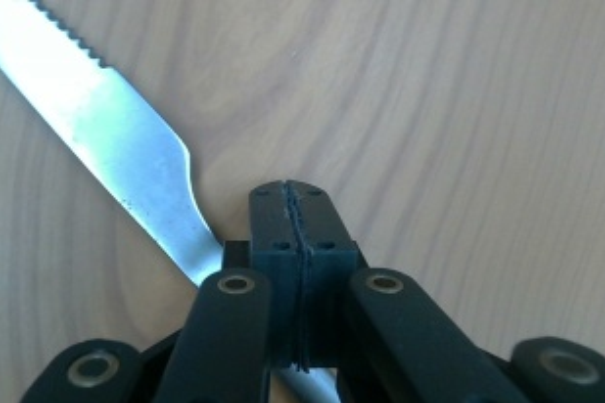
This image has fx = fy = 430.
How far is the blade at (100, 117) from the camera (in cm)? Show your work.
True size ~ 2.1 cm
Endpoints: (69, 145), (132, 89)
Size in pixels = sqrt((132 - 69)**2 + (145 - 89)**2) = 84 px
Depth = focal length * true size / size in pixels = 430 * 2.1 / 84 = 10.8 cm
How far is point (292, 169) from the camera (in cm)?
11.0
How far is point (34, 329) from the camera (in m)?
0.107
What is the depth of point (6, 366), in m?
0.107
